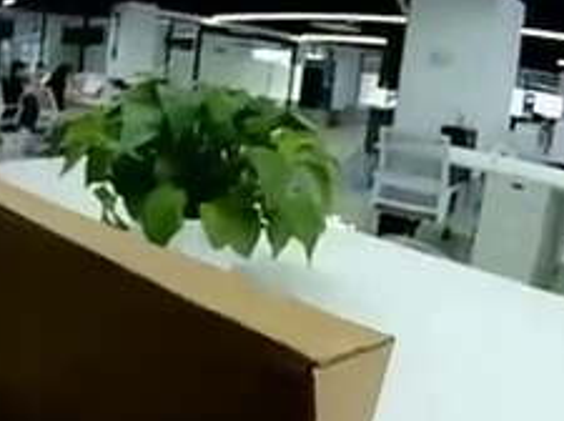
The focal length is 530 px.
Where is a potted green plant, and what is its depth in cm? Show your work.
Pixel: (234, 161)
Endpoints: (190, 218), (210, 87)
Apparent size = √((210 - 190)² + (218 - 87)²) = 133 px
Actual size ≈ 15.8 cm
Distance from the camera = focal length × actual size / apparent size = 530 × 15.8 / 133 = 63.0 cm
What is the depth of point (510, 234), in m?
2.925
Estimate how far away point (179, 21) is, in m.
5.509
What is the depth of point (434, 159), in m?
3.191
